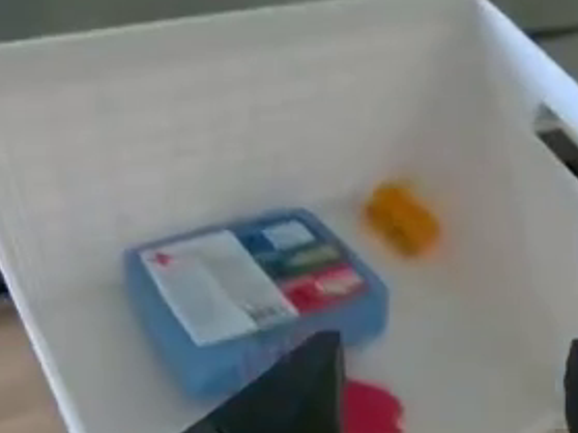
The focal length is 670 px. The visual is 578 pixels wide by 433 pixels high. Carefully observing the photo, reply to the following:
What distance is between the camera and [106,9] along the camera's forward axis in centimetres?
222.5

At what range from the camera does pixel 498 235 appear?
53.8 cm

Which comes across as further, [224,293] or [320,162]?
[320,162]

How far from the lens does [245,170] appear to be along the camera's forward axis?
520 millimetres

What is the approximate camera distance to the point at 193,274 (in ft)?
1.493

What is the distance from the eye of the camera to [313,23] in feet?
1.491

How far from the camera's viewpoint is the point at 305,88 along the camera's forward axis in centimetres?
49.0

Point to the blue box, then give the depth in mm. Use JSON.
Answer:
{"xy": [255, 291], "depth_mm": 446}

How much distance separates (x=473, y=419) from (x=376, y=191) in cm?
22.7

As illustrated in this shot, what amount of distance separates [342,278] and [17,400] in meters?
0.226

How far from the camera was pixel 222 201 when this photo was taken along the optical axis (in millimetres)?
532

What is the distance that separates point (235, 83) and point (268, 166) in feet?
0.298

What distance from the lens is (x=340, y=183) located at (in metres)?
0.595

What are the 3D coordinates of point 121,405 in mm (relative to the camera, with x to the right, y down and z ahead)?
(-107, 123, 452)

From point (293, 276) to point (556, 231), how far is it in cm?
20.1

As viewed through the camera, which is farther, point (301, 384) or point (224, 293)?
point (224, 293)

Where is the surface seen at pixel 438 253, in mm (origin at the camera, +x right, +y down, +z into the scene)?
(134, 33, 586)
